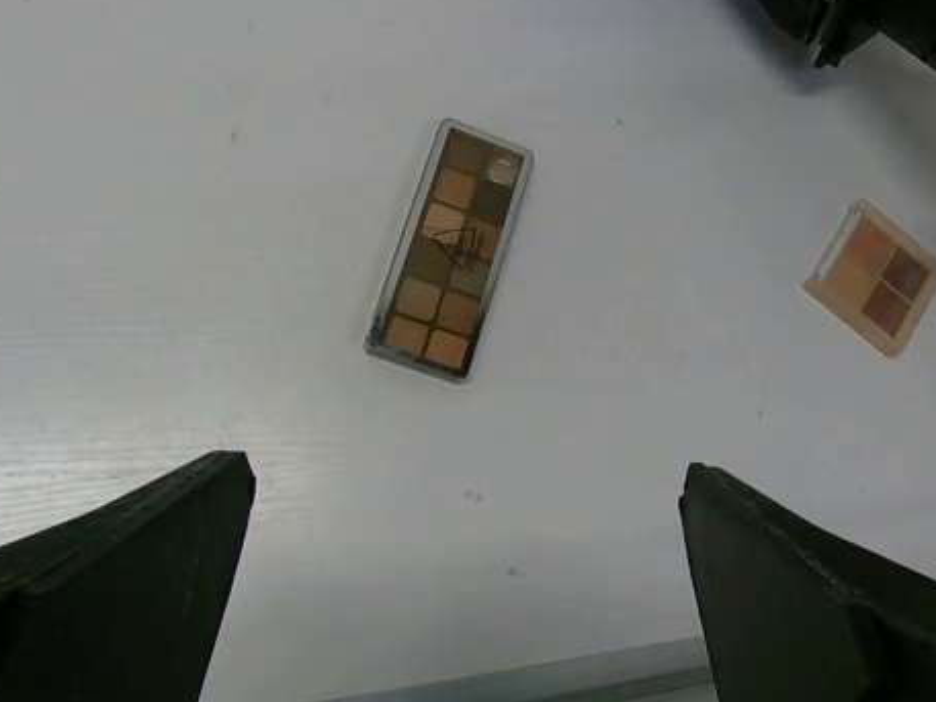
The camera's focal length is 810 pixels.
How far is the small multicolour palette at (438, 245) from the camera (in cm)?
40.5
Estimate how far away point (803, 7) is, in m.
0.423
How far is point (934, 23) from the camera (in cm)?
38.1
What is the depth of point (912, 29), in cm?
39.1
